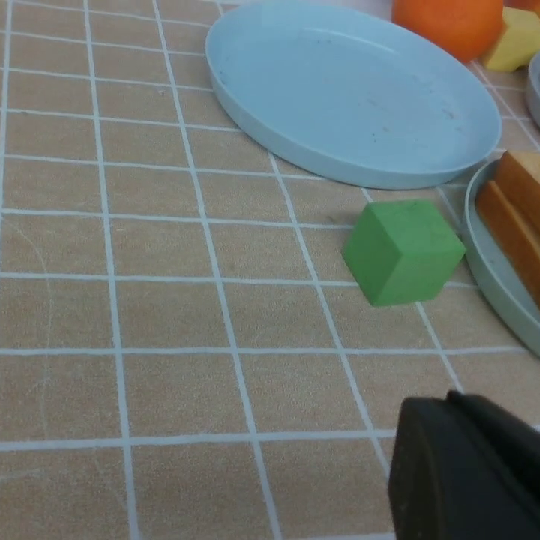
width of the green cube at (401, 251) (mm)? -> Probably around 47 mm.
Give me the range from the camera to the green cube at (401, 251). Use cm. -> The camera is 28 cm from the green cube at (401, 251).
